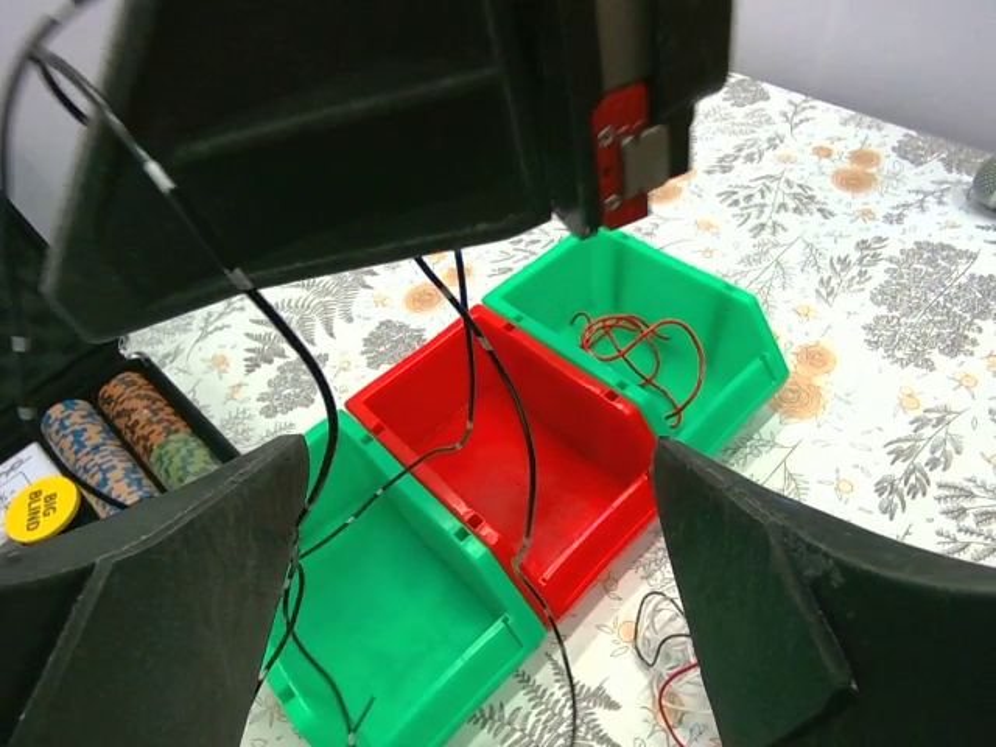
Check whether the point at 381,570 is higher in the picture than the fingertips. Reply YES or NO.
NO.

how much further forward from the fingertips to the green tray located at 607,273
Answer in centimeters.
29.4

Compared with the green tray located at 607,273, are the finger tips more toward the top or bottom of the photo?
Bottom.

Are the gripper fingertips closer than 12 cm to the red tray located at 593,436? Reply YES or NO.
NO.

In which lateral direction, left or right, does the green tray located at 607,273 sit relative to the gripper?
right

